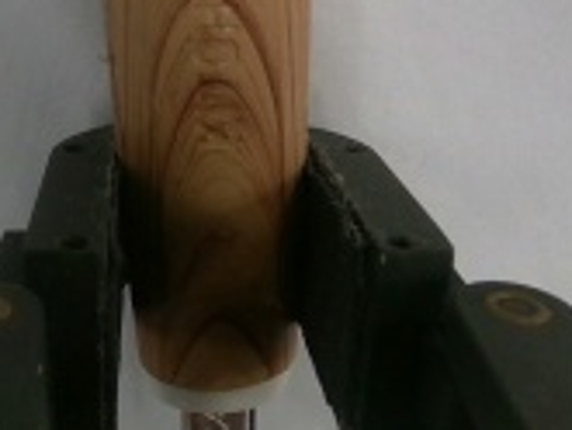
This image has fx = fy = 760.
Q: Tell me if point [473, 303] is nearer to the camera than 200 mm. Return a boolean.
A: true
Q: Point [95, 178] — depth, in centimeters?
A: 8.0 cm, roughly.
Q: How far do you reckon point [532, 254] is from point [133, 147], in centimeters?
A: Roughly 6.7 cm in a straight line.
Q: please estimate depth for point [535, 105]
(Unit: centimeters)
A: Close to 11.0 cm.
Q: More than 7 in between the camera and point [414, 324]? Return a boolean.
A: false
